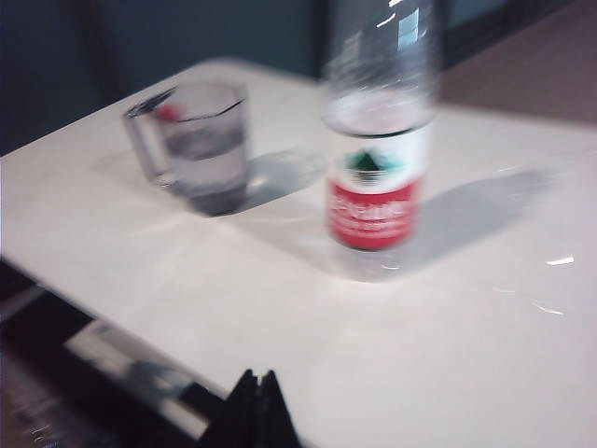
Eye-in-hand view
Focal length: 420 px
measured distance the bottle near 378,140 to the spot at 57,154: 17.5 inches
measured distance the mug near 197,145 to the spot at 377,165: 6.5 inches
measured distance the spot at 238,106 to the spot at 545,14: 149.4 inches
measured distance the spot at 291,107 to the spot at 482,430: 18.1 inches
